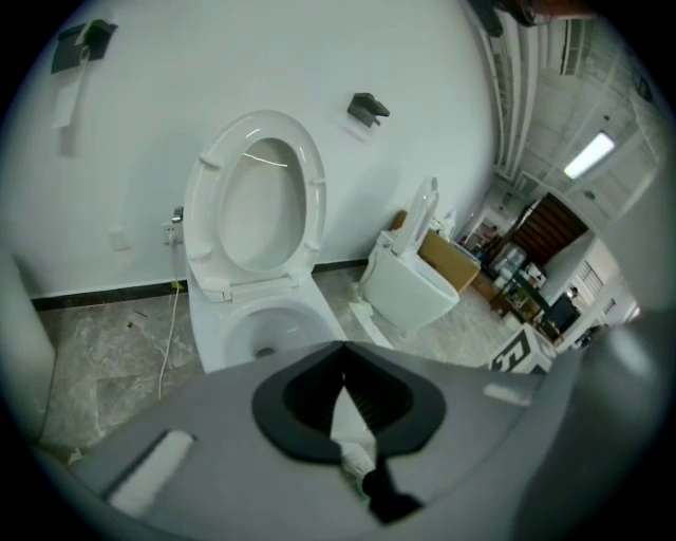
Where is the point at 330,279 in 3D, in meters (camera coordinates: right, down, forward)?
(-0.065, 0.116, 1.240)

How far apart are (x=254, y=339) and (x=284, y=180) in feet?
1.68

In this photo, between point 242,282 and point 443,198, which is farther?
point 443,198

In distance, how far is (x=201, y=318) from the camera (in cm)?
29.9

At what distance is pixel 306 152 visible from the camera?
0.34 meters

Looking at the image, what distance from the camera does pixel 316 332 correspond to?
46.5cm

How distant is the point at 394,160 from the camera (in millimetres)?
916

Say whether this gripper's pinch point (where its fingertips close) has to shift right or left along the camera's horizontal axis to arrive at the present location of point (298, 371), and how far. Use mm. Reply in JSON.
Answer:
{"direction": "left", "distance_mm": 27}

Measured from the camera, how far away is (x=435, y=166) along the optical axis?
1210 millimetres

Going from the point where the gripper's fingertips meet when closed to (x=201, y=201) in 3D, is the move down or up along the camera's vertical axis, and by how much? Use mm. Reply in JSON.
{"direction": "up", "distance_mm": 176}

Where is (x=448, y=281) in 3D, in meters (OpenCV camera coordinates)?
(0.867, 0.133, 1.103)

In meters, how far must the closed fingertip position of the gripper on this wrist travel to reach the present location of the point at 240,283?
0.38

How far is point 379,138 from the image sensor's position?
0.75m

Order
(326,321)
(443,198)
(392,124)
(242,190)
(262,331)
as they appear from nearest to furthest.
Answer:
(242,190), (326,321), (262,331), (392,124), (443,198)

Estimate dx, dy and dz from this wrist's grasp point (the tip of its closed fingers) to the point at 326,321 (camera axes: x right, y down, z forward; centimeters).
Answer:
(-4.2, 11.5, 34.0)

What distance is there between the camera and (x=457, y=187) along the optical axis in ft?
6.11

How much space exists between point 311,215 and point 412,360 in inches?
16.03

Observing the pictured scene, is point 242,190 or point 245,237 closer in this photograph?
point 242,190

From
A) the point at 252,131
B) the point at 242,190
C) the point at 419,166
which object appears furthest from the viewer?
the point at 419,166

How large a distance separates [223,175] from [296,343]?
539mm

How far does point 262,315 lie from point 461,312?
2.26m

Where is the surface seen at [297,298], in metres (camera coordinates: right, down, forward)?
(-0.127, 0.105, 0.476)

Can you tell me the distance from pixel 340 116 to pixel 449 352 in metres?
1.77

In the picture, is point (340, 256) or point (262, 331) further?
point (340, 256)

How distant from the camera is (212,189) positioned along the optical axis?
9.66 inches

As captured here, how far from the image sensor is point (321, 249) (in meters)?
1.11

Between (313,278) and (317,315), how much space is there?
71.9 centimetres
